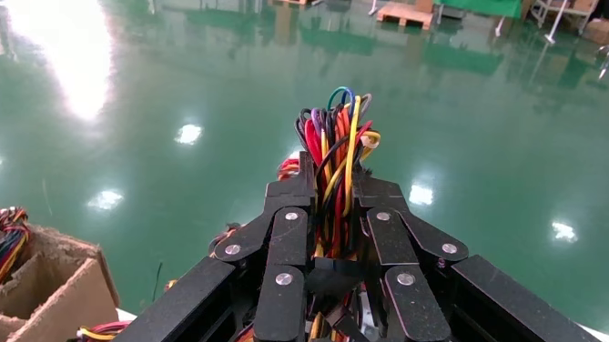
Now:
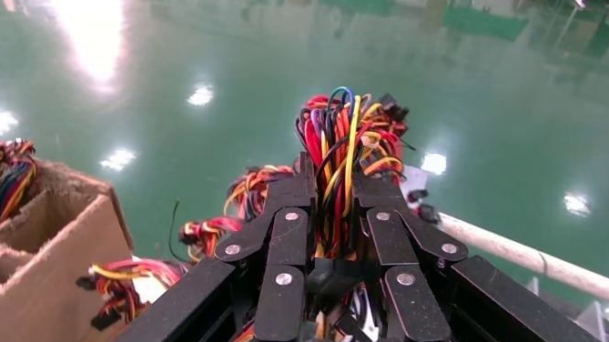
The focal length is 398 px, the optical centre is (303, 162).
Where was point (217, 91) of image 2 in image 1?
[204, 134]
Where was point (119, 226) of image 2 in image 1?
[107, 287]
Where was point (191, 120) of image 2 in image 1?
[178, 165]
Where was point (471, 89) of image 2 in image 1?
[452, 124]
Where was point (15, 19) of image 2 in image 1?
[4, 66]
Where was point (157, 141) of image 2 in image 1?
[145, 184]
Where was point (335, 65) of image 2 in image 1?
[319, 103]
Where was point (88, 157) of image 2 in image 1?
[75, 203]
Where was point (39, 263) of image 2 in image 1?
[30, 328]
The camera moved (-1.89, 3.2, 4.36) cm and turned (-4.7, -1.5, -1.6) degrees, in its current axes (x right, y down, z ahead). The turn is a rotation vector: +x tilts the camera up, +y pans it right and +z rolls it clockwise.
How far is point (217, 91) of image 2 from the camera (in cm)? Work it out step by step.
Same point in image 1: (204, 134)
Lens distortion: small
Corrected for the turn = (204, 134) rotated by (4.7, 1.5, 1.6) degrees = (215, 99)
Shift in y = 99 - 91 = 8 px, too small to triangulate
Depth ≈ 251.2 cm
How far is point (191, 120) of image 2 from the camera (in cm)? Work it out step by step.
Same point in image 1: (178, 165)
Lens distortion: small
Corrected for the turn = (178, 165) rotated by (4.7, 1.5, 1.6) degrees = (189, 129)
Shift in y = 129 - 120 = 9 px, too small to triangulate
Depth ≈ 222.9 cm
